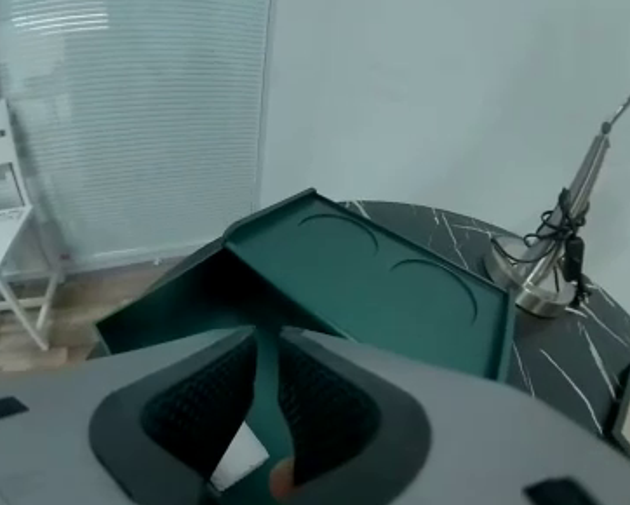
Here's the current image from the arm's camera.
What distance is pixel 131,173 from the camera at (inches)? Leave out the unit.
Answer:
34.1
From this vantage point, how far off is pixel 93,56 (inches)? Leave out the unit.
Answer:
20.4
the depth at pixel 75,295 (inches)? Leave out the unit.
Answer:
34.7
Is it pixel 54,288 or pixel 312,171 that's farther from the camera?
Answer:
pixel 312,171
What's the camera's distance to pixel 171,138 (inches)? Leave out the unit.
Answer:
34.3
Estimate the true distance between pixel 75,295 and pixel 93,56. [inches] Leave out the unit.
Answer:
39.0
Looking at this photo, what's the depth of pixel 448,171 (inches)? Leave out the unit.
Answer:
29.9
